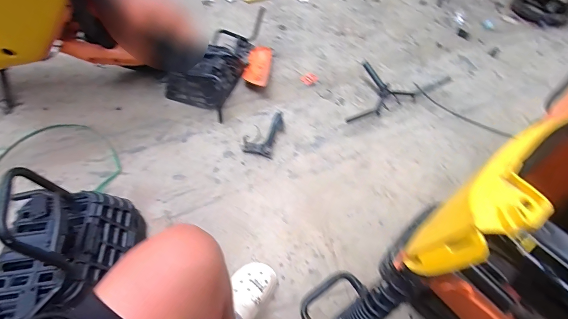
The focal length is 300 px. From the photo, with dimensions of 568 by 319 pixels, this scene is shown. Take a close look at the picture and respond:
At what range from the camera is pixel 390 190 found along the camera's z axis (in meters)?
1.045

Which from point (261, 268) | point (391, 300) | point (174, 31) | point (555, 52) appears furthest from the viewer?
point (555, 52)

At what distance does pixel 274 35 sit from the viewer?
5.542 ft

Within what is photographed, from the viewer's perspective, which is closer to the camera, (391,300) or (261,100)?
(391,300)

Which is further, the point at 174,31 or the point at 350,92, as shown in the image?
the point at 350,92

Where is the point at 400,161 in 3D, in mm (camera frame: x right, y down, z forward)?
(439, 8, 1132)

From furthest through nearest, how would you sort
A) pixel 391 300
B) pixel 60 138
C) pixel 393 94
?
pixel 393 94 > pixel 60 138 > pixel 391 300

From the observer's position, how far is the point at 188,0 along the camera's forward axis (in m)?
1.227

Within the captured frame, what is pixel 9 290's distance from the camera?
2.006 ft

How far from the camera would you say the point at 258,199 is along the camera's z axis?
3.280 feet

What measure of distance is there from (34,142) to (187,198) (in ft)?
1.915

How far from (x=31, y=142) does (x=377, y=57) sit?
1559mm

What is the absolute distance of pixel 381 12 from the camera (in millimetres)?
1944

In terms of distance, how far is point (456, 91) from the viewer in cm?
137.6

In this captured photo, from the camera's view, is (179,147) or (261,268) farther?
(179,147)

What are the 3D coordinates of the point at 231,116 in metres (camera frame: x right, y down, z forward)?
(-0.220, -0.177, 1.250)

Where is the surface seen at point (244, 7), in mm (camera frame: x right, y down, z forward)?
(-245, -940, 1859)

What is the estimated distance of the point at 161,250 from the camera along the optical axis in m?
0.374

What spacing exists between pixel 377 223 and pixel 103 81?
129.8 cm

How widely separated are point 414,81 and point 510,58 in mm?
756

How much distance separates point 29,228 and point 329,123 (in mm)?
1027

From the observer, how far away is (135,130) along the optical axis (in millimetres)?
1181

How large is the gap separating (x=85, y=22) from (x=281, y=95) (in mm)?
761
